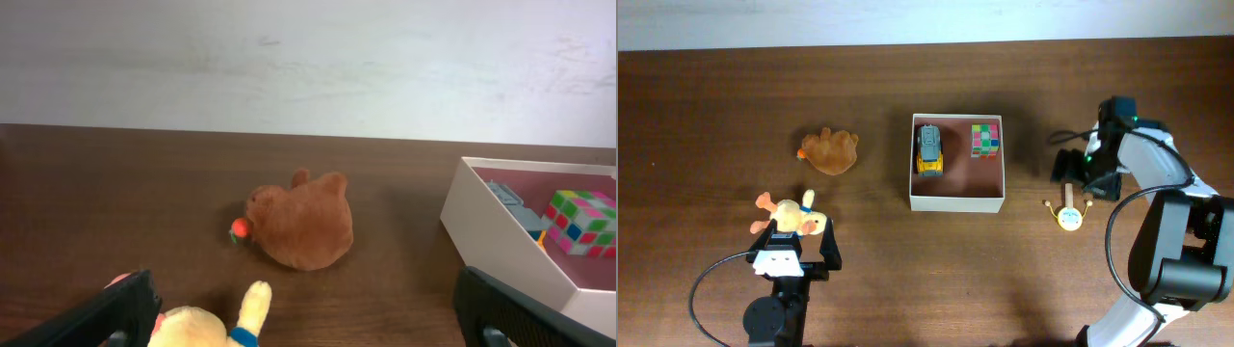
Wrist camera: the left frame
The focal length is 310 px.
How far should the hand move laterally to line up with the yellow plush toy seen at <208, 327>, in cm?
6.5 cm left
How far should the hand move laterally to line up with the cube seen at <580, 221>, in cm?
30.6 cm right
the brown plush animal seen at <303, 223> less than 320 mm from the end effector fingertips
Yep
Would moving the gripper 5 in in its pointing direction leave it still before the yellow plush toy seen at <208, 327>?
Nope
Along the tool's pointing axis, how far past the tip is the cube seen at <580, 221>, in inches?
8.6 in
